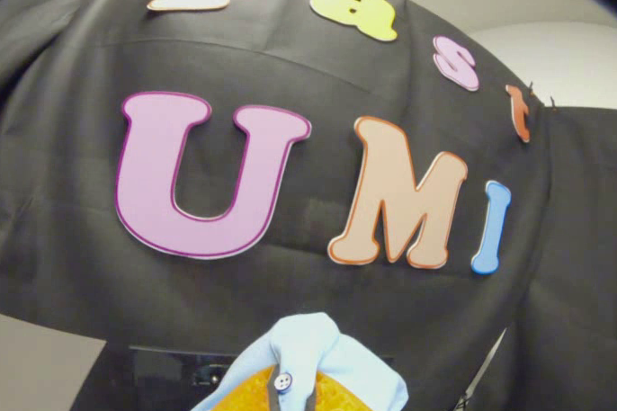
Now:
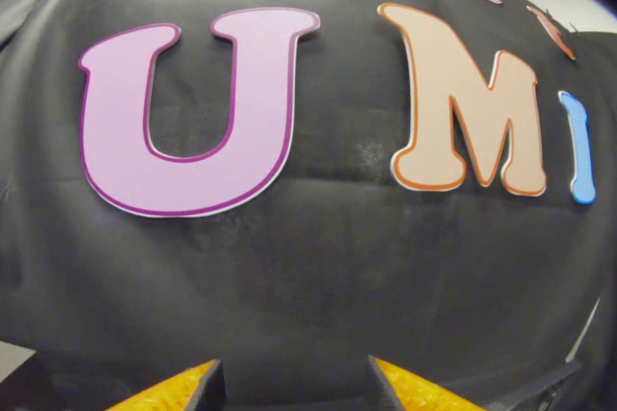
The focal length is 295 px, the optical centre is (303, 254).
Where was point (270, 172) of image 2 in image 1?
[250, 241]
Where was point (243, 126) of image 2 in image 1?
[240, 207]
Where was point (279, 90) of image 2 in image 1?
[266, 190]
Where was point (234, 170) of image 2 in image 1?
[228, 234]
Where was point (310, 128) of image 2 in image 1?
[278, 214]
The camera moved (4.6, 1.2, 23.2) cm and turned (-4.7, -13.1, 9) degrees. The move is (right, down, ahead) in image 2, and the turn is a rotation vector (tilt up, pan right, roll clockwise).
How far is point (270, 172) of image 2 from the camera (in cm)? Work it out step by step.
Same point in image 1: (250, 241)
Lens distortion: too large to triangulate
Depth ≈ 24.6 cm
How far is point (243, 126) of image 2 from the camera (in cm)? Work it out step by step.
Same point in image 1: (240, 207)
Lens distortion: too large to triangulate
Depth ≈ 23.0 cm
